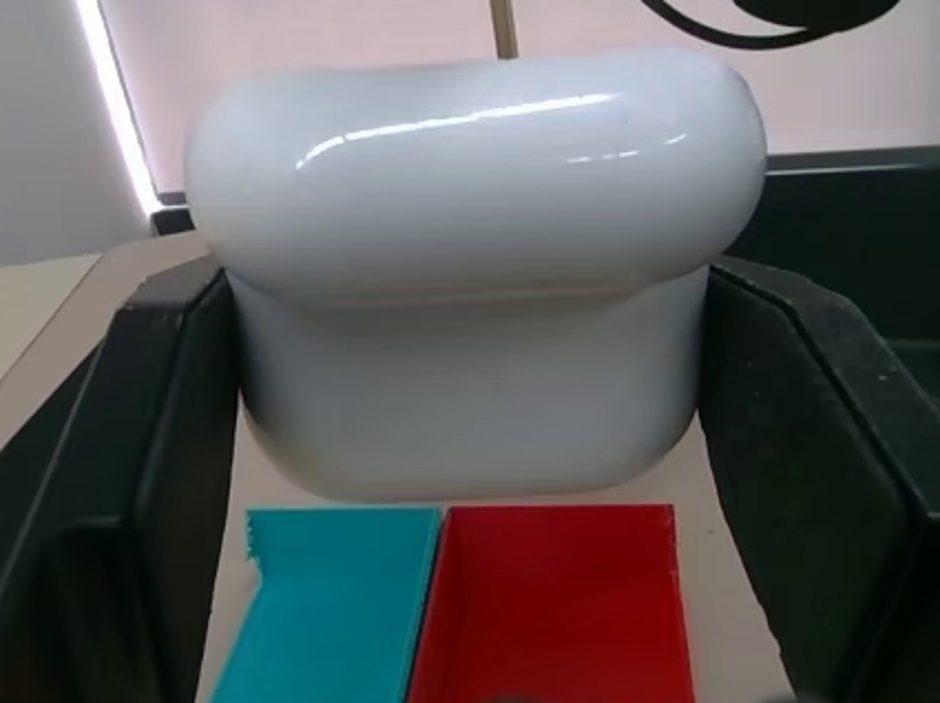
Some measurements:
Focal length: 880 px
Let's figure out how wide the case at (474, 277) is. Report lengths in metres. 0.047 metres
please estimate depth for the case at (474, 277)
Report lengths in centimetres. 7.9 centimetres
